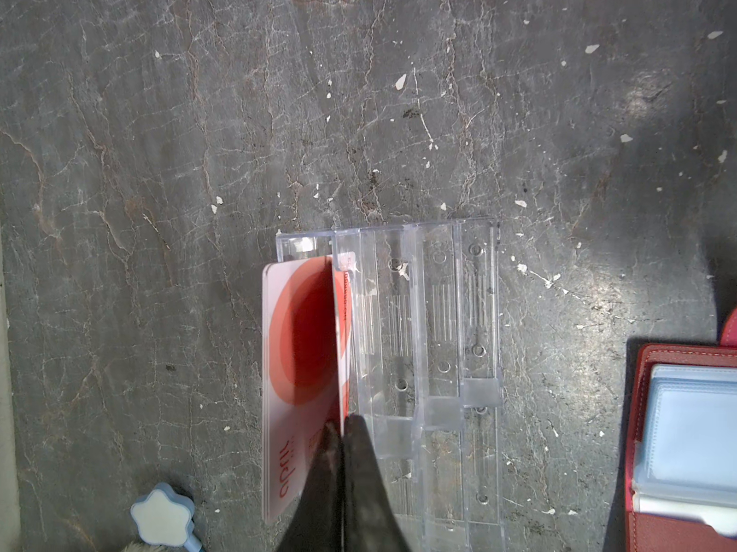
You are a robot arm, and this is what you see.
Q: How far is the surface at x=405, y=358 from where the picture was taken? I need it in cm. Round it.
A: 22 centimeters
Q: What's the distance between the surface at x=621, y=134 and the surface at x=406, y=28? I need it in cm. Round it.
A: 14 centimeters
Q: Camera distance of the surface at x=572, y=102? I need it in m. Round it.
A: 0.18 meters
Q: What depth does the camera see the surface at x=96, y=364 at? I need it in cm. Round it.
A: 25 centimeters
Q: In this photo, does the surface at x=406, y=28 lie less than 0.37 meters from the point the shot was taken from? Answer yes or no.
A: yes
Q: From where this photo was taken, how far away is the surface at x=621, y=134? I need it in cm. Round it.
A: 18 centimeters
